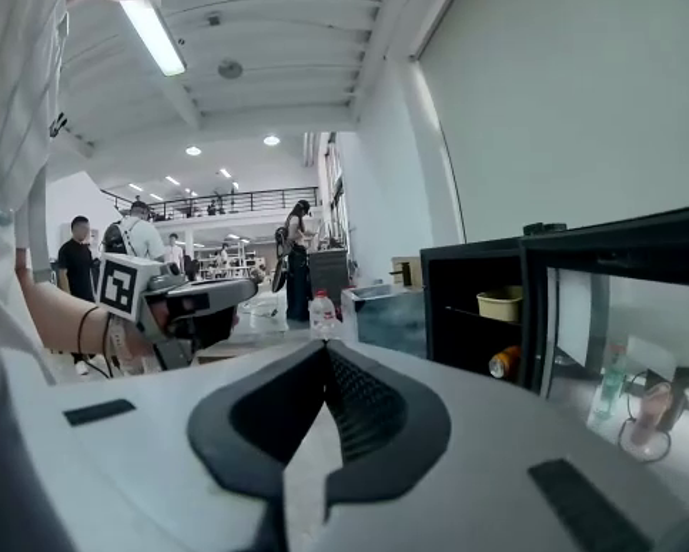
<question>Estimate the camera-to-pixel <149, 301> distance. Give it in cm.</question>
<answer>19.2 centimeters</answer>
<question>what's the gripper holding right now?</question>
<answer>it isn't holding anything, the jaws look empty.</answer>
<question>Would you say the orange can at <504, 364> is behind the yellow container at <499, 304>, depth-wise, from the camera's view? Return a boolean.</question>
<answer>true</answer>
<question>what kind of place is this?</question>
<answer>it's a big, bright indoor space with white walls, ceiling lights and a railed upper level.</answer>
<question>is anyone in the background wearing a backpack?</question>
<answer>yes, there are people back there with backpacks on.</answer>
